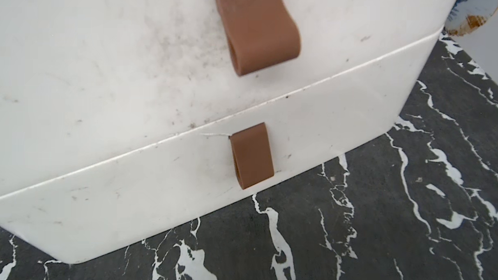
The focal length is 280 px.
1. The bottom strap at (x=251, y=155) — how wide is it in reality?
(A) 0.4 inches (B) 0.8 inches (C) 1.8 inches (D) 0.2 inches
(B) 0.8 inches
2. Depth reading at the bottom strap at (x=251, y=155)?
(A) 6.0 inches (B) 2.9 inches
(A) 6.0 inches
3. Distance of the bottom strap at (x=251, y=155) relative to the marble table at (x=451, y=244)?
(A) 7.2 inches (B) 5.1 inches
(B) 5.1 inches
